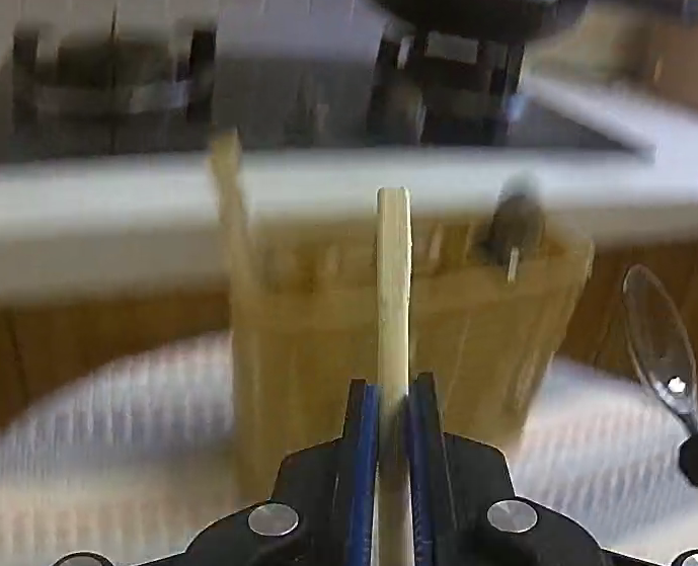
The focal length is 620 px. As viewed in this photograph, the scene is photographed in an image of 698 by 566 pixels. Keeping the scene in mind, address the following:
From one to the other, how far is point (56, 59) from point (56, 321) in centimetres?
32.7

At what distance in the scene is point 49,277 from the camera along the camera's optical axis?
362mm

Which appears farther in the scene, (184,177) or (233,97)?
(233,97)

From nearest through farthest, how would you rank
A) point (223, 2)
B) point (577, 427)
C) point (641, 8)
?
1. point (577, 427)
2. point (641, 8)
3. point (223, 2)

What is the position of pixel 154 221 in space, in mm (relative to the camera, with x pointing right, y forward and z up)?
(-120, 371, 37)

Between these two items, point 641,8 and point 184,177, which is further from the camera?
point 641,8

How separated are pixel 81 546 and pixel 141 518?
0.038 m

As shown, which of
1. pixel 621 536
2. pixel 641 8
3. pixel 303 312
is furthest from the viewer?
pixel 641 8

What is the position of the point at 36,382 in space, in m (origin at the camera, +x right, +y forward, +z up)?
(-0.233, 0.420, -0.076)

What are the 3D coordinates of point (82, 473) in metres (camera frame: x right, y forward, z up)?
(-0.156, 0.329, -0.112)

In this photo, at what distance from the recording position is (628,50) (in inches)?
46.56

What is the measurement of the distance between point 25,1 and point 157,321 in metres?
0.618

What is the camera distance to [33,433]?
13.55 inches

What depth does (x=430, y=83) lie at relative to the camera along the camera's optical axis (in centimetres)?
73.3

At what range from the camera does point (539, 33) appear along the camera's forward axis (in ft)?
2.142

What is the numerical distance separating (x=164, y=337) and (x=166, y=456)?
0.365 feet

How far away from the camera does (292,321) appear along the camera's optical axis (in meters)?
0.254

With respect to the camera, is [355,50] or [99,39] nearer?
[99,39]

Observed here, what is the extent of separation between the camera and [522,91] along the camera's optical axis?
2.708ft

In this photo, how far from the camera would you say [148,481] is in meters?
0.335

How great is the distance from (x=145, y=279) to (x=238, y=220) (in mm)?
145

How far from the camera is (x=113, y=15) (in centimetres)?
80.4

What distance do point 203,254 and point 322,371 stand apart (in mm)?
157
